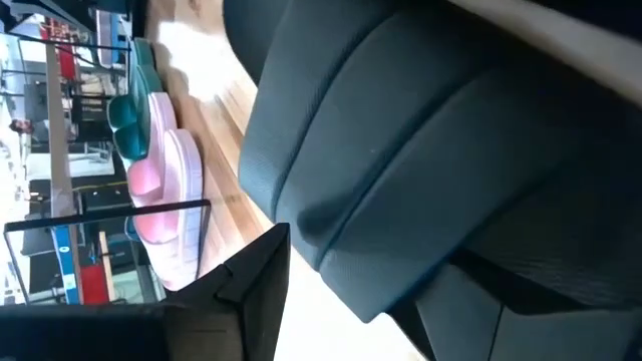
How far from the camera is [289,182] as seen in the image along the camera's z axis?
0.117 meters

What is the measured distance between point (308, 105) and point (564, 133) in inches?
2.74

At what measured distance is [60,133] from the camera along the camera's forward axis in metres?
0.394

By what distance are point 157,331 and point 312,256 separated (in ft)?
0.251

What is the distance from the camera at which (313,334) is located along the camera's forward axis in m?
0.222

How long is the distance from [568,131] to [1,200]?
512.3 centimetres

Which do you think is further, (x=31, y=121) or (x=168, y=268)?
(x=31, y=121)

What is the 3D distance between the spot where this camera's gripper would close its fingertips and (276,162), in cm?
4.0

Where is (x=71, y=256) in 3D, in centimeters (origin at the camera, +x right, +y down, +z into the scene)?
(-28.1, 8.1, 35.8)

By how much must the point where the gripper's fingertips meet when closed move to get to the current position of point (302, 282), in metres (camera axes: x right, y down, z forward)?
(-0.025, 0.051, 0.119)

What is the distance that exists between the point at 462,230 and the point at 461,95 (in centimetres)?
3.2

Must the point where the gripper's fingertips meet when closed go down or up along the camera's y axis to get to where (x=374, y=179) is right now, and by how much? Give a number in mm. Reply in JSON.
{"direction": "up", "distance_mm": 20}

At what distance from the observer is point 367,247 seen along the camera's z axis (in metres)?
0.094

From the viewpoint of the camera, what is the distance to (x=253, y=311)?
0.064 m

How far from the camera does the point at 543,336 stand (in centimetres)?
5.0

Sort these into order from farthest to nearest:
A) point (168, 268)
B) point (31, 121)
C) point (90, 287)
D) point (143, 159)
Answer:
point (31, 121) > point (90, 287) > point (143, 159) > point (168, 268)

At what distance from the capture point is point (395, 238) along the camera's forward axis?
0.291 feet

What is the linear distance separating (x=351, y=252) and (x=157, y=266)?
1.353 ft

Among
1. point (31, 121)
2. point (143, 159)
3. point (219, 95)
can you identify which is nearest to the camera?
point (219, 95)

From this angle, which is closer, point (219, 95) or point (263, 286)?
point (263, 286)

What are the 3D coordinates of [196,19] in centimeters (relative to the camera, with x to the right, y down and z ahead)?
(-14.6, -18.8, 37.0)

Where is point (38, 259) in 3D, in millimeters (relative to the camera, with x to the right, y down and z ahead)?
(-3018, 805, 3401)

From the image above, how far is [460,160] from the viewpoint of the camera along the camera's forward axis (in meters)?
0.077

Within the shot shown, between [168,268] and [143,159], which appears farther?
[143,159]

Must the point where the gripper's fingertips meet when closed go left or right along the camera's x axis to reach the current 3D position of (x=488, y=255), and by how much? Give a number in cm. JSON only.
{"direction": "right", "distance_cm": 3.3}

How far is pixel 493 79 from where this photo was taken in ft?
0.250

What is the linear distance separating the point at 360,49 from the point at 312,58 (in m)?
0.017
